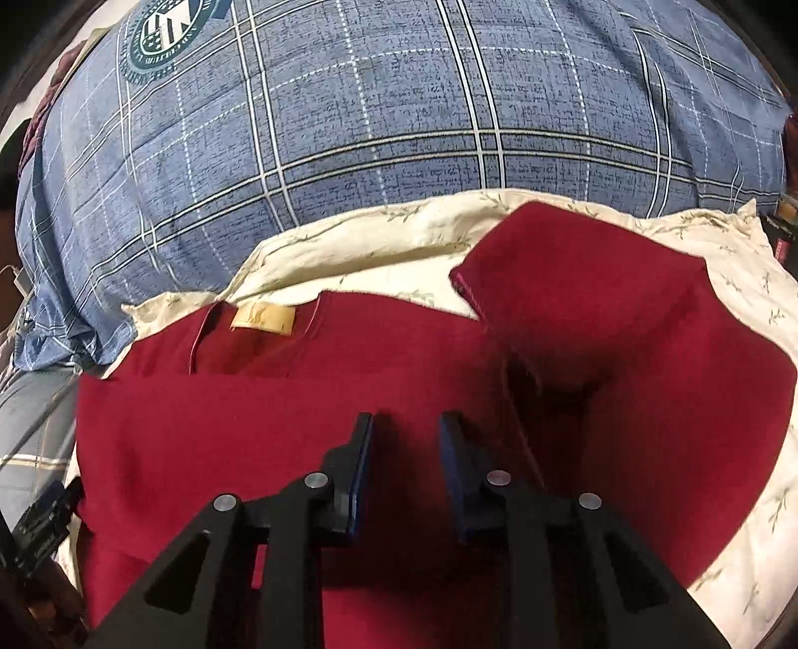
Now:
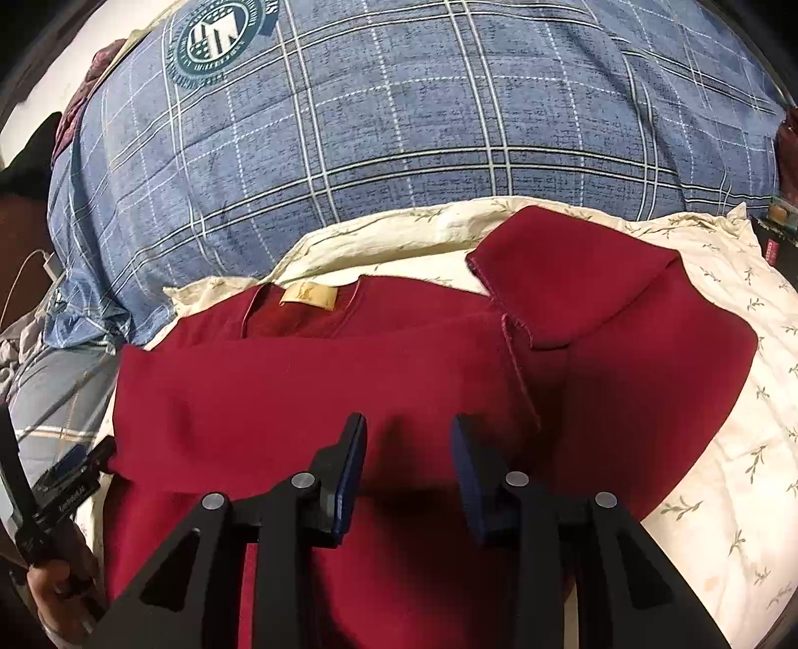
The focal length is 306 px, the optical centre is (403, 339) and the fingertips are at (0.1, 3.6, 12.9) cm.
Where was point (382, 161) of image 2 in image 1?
[346, 150]
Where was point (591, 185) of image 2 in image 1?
[597, 176]
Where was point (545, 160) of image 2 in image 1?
[545, 145]
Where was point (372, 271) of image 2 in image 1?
[337, 285]
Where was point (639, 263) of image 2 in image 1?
[657, 271]
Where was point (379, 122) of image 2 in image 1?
[343, 103]
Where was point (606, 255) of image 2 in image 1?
[620, 261]
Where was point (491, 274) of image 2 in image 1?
[485, 289]
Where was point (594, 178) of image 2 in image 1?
[601, 168]
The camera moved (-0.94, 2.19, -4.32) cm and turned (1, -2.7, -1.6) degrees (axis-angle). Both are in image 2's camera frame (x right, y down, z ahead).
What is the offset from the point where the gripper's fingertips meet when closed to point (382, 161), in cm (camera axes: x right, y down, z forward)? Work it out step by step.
Match in image 1: (346, 150)
Lens distortion: too large to triangulate
Depth by eye ~ 23.3 cm
Right of the camera ~ -1.9 cm
Down from the camera ~ -15.5 cm
From the fingertips = (right, down, depth) - fingertips = (-1.9, -15.5, 23.3) - (0.1, 3.6, 12.9) = (-2.0, -19.1, 10.4) cm
Between the fingers? no
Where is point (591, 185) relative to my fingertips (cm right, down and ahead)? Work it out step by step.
Match in image 1: (597, 176)
Lens distortion: noticeable, but triangulation still works here
With the camera's turn undone = (597, 176) rotated by (-1, 2.7, 1.6) degrees = (621, 183)
Shift in x = 621 - 591 = 30 px
Pixels from centre = 621 - 403 = 218 px
Depth = (focal length * move right - pixels from centre * move ahead) / shift = (306 * (-0.94) - 218 * (-4.32)) / 30 = (-287.64 - (-941.76)) / 30 = 654.12 / 30 = 21.8 cm
Right of the camera ~ 17.4 cm
Down from the camera ~ -14.2 cm
From the fingertips = (right, down, depth) - fingertips = (17.4, -14.2, 21.8) - (0.1, 3.6, 12.9) = (17.3, -17.8, 8.9) cm
Between the fingers? no
